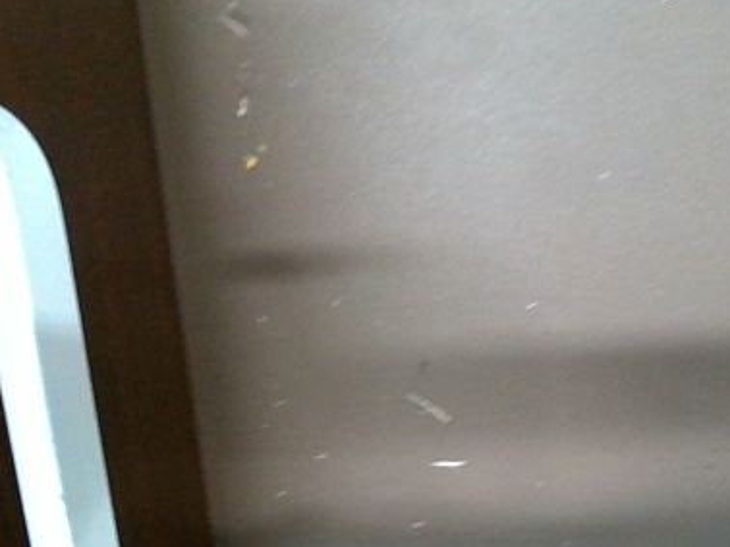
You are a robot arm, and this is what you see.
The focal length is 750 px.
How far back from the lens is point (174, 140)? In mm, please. 267 millimeters.
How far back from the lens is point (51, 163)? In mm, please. 194 millimeters.
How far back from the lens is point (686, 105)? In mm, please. 229 millimeters.
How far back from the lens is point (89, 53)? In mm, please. 222 millimeters.
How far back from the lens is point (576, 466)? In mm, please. 247 millimeters.
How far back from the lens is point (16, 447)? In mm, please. 114 millimeters.
